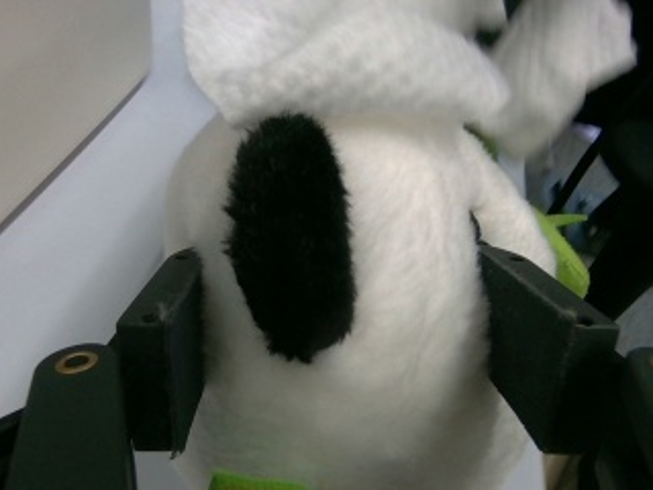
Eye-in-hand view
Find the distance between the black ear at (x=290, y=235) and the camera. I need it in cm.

7.9cm

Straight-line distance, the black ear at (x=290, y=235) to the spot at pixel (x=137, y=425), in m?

0.041m

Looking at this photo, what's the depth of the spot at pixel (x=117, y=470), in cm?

4.5cm

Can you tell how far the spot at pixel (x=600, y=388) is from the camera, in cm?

7.2cm

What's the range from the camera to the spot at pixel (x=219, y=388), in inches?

3.4in

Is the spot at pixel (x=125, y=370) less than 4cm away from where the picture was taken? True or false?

False

